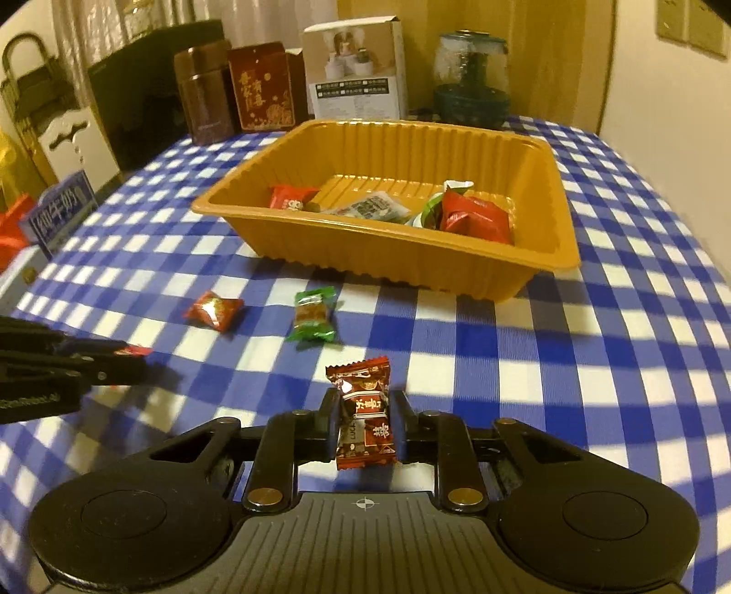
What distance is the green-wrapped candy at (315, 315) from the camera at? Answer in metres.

Its depth is about 0.21 metres.

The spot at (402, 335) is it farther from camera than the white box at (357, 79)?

No.

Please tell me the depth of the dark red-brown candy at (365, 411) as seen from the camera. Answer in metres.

I'd estimate 0.13 metres.

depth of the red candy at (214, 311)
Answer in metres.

It's roughly 0.22 metres from the lens.

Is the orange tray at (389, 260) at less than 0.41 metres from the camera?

Yes.

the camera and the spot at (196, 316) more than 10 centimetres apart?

Yes.

